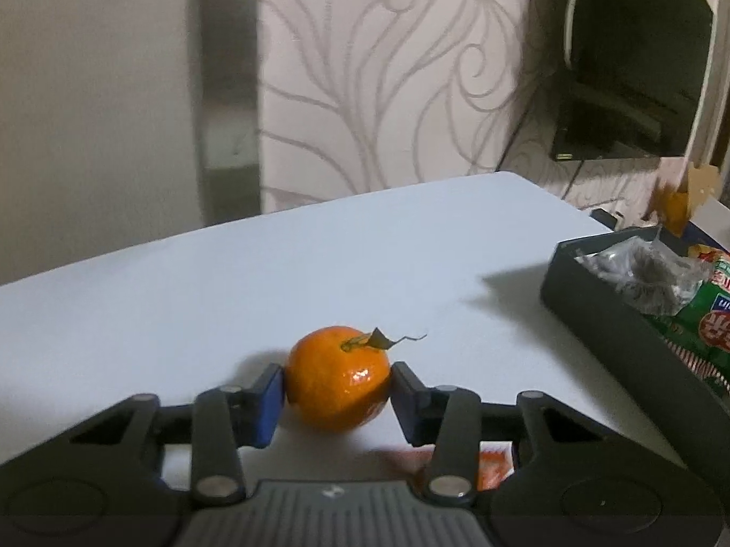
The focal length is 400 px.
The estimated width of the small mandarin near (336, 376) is 0.036 m.
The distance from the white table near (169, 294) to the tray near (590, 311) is 0.253 m.
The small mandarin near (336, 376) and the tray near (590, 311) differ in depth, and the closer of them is the small mandarin.
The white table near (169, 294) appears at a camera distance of 0.229 m.
